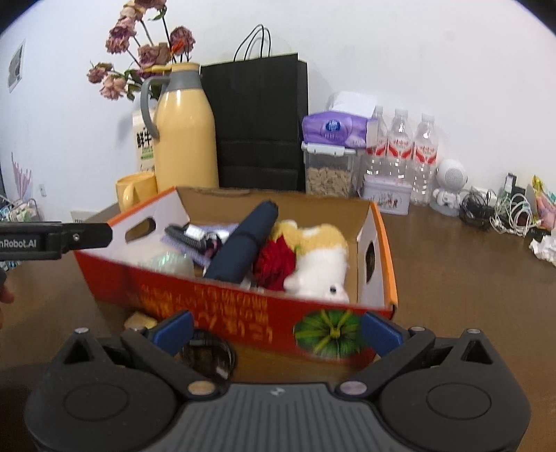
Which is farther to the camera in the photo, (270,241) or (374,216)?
(374,216)

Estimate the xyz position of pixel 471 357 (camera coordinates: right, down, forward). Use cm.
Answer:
(6.9, 3.8, 6.8)

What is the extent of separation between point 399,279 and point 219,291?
0.23m

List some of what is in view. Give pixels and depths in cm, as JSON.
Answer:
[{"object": "red flower", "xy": [275, 264], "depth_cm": 23.2}, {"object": "open orange-red cardboard box", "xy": [226, 309], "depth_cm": 19.4}, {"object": "folded navy umbrella", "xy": [243, 243], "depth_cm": 23.1}]

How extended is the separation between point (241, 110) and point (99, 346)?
57.4 cm

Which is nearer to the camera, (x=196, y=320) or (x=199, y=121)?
(x=196, y=320)

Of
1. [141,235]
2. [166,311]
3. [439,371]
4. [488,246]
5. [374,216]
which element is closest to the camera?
[439,371]

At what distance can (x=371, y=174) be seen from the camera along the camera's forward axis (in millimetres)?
538

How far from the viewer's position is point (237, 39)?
1.684ft

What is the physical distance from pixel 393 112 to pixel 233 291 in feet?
1.90

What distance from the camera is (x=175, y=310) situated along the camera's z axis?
0.701ft

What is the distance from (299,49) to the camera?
1.631 feet

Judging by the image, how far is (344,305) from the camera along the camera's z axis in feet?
0.54

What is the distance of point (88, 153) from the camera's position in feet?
2.75

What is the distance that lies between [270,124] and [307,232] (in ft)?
1.13

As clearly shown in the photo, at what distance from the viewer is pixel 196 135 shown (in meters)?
0.45

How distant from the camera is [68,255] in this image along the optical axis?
13.83 inches

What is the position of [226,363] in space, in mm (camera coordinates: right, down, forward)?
(-42, 90, 191)
